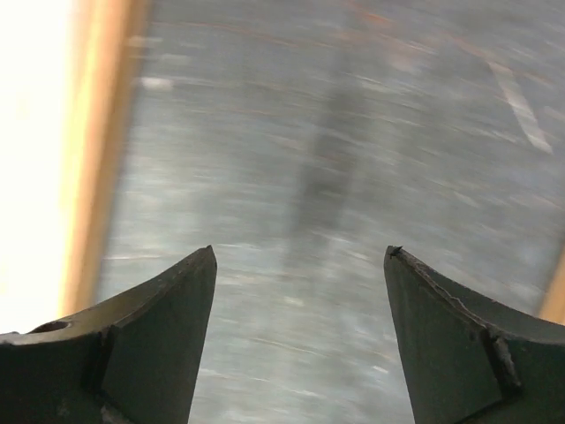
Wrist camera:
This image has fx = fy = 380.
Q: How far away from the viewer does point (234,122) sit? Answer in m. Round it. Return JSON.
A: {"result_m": 0.23}
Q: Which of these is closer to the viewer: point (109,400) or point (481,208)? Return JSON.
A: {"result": "point (109,400)"}
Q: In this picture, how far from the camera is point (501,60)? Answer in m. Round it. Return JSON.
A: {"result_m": 0.22}
